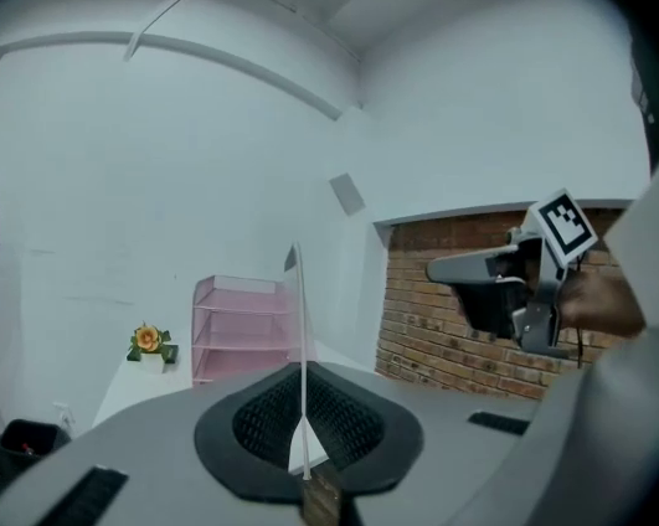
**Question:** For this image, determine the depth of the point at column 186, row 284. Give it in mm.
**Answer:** Approximately 556 millimeters

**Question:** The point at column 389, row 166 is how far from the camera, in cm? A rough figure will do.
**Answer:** Approximately 97 centimeters

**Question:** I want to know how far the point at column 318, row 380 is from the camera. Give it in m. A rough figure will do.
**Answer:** Approximately 0.09 meters

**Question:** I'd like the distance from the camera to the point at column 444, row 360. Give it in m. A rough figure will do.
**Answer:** Approximately 0.75 meters

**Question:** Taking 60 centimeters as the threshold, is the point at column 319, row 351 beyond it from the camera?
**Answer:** Yes

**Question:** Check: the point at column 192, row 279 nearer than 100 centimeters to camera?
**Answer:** Yes

